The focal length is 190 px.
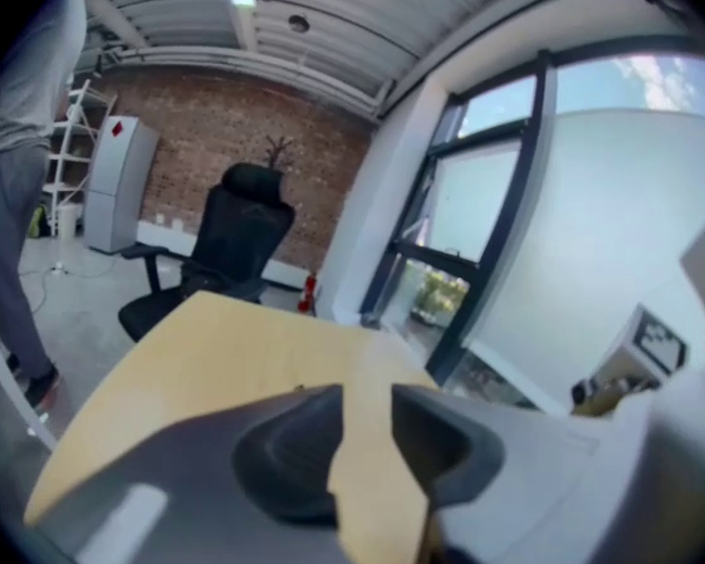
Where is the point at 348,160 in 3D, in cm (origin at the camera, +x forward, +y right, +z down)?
(233.0, -6.8, -164.9)

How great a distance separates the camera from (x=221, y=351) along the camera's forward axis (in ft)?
0.95

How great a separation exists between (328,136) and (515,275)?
103.51 inches

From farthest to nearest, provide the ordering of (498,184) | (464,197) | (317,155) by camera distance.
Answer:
(317,155) → (464,197) → (498,184)

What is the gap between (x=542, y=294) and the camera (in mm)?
536

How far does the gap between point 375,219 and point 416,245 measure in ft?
1.40

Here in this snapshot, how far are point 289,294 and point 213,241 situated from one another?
5.691ft

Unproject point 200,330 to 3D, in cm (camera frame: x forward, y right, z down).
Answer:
(30.9, -29.6, 9.1)

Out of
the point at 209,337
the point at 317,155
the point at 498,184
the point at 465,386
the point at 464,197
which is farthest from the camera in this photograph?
the point at 317,155

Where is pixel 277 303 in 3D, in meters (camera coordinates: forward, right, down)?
(2.170, -0.896, 0.248)

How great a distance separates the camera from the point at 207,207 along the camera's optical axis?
2.827ft

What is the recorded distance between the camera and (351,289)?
1605 millimetres

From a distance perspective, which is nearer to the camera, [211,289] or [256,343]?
[256,343]

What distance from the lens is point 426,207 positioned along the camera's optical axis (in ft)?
4.78

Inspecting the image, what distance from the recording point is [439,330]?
110.0cm

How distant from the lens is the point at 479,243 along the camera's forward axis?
3.001 feet

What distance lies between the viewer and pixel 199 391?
0.659 feet

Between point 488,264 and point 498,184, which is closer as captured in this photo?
point 488,264

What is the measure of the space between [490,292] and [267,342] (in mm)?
823

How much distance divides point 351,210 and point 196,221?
2.01 meters

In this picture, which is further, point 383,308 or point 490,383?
point 383,308

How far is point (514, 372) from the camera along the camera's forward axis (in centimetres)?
54.2

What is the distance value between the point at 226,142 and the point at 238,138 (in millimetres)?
151
